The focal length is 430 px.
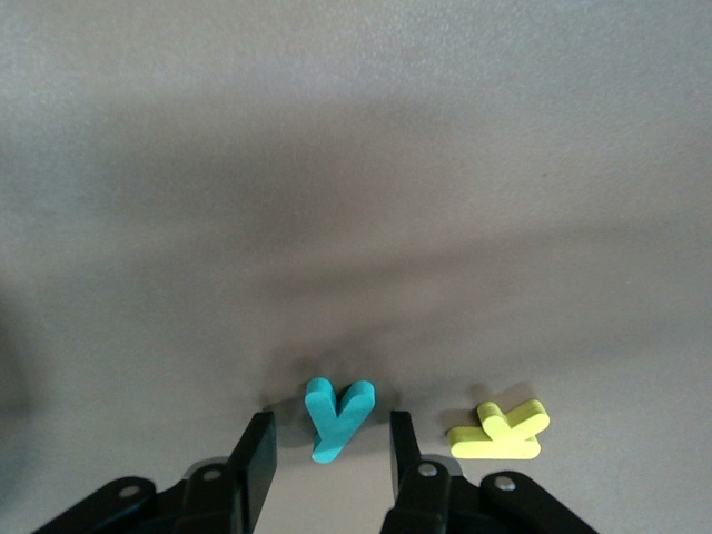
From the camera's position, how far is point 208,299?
0.137 metres

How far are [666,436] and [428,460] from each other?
112 mm

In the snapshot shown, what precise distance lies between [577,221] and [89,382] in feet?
0.558

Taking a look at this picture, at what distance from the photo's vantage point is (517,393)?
0.156 m

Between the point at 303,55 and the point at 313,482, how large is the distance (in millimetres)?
152

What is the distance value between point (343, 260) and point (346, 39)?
0.061m

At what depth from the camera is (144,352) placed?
144 millimetres

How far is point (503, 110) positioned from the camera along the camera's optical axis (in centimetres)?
11.7

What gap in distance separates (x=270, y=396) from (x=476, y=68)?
123 millimetres

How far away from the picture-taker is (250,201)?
125 mm

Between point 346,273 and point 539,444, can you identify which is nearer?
point 346,273

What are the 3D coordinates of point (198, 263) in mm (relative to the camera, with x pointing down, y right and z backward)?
(-3, -49, -132)

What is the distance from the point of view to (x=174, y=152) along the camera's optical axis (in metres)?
0.119

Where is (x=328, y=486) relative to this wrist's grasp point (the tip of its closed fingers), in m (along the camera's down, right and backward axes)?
(0.024, -0.002, -0.008)

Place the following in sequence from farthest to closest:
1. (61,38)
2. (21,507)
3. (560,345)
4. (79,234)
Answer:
(21,507)
(560,345)
(79,234)
(61,38)

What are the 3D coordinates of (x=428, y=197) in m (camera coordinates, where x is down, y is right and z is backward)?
(-0.022, 0.020, -0.126)

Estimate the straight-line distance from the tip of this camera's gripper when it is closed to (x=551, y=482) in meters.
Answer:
0.093

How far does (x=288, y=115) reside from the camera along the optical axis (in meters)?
0.115

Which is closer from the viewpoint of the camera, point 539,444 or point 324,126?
point 324,126

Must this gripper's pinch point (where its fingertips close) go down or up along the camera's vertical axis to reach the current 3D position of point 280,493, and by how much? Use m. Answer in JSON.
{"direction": "down", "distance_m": 0.027}

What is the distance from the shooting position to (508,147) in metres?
0.121

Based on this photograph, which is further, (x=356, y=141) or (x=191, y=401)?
(x=191, y=401)

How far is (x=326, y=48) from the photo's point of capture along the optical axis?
0.109 m

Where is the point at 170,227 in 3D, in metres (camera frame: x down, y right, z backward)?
(-0.013, -0.056, -0.127)

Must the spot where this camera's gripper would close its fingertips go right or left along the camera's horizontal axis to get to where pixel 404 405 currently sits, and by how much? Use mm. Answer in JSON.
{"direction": "right", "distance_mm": 27}

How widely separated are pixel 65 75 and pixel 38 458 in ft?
0.460

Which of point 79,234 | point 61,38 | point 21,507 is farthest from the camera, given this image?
point 21,507
